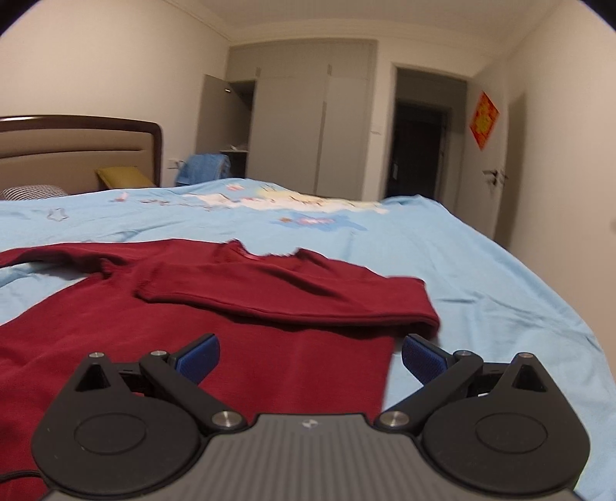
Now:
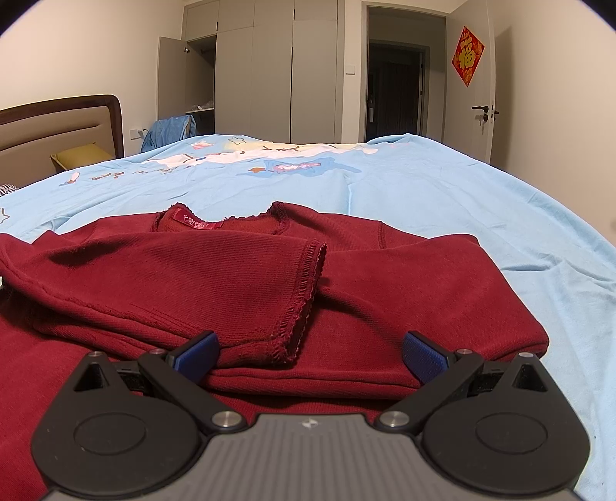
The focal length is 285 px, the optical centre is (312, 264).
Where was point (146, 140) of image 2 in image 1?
[182, 171]
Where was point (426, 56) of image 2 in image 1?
[448, 117]
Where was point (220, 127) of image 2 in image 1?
[252, 171]
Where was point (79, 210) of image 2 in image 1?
[144, 228]
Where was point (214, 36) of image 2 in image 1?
[253, 81]
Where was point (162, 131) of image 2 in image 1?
[197, 165]
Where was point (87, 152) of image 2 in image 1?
[129, 174]
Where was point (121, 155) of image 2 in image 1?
[159, 182]
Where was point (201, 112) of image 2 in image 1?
[235, 152]
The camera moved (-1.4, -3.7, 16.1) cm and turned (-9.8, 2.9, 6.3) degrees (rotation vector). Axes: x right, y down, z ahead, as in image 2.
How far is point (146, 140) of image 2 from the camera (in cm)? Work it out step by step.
Match in image 1: (182, 171)
Lens distortion: too large to triangulate
Depth ≈ 217.9 cm
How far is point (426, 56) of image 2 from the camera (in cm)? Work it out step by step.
Match in image 1: (448, 117)
Lens distortion: too large to triangulate
Depth ≈ 286.3 cm
